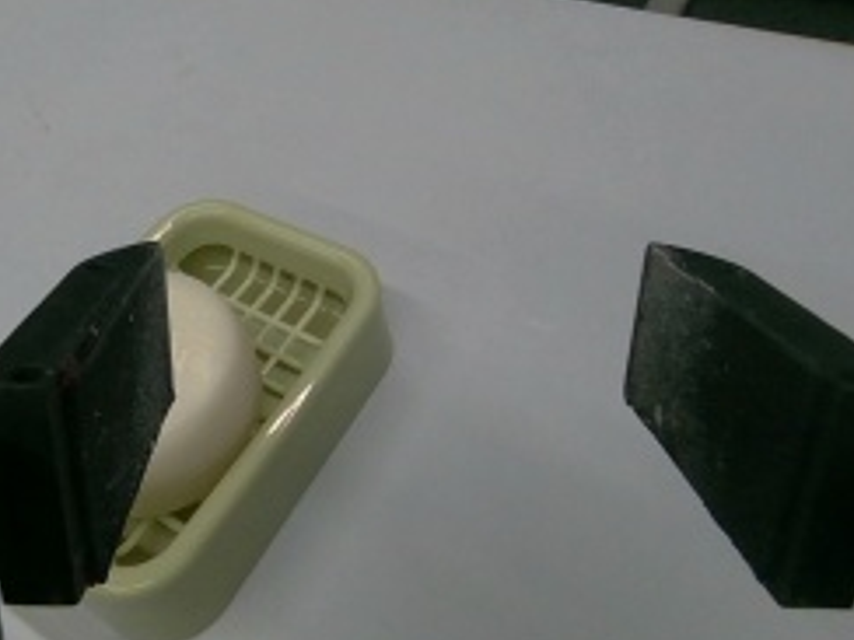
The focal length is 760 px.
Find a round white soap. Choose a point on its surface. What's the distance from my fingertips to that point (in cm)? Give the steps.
Where the fingertips would meet: pixel (398, 313), depth ≈ 11.2 cm
Round white soap: pixel (211, 410), depth ≈ 18.9 cm
Ahead = object depth − fingertip depth = 18.9 − 11.2 = 7.7 cm
Right of the fingertips ≈ -4.0 cm
Down from the fingertips ≈ 2.9 cm
Distance = √(ahead² + right² + down²) = √(7.7² + (-4.0)² + 2.9²) = 9.1 cm
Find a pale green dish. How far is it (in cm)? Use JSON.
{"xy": [299, 288], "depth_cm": 25.0}
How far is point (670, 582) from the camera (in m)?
0.196
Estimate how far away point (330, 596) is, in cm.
20.3
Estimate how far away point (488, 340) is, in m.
0.250
